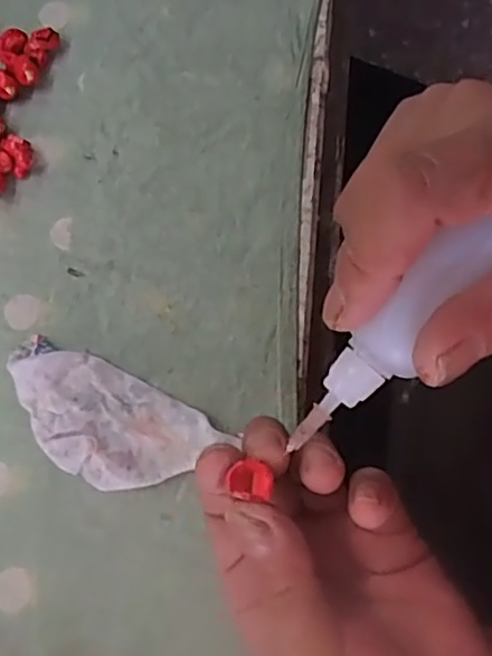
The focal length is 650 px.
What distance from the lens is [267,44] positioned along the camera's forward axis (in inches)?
13.22

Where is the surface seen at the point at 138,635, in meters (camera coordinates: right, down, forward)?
(-0.047, 0.129, 0.296)

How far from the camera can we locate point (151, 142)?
1.082ft

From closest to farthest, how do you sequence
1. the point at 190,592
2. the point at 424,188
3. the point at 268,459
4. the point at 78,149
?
the point at 424,188 → the point at 268,459 → the point at 190,592 → the point at 78,149

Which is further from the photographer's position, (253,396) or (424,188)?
(253,396)

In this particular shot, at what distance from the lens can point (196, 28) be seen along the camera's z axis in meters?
0.340

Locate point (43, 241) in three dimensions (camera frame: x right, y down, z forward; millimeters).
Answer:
(-102, -44, 320)

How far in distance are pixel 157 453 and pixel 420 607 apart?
0.122 metres

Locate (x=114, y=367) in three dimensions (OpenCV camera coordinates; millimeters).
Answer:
(-62, 17, 309)

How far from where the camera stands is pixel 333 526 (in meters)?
0.278

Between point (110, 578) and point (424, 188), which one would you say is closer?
point (424, 188)

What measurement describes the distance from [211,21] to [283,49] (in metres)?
0.043

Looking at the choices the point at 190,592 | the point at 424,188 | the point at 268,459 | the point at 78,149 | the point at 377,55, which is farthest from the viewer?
the point at 377,55

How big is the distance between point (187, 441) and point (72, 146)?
0.527ft

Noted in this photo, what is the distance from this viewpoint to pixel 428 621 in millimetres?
258

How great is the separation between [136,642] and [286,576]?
0.097 meters

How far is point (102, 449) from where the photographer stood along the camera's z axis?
29.9cm

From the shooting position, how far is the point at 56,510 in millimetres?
301

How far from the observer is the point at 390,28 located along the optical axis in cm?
112.9

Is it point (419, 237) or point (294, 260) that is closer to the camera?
point (419, 237)

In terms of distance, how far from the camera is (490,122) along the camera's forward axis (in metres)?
0.185

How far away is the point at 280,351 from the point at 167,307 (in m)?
0.058
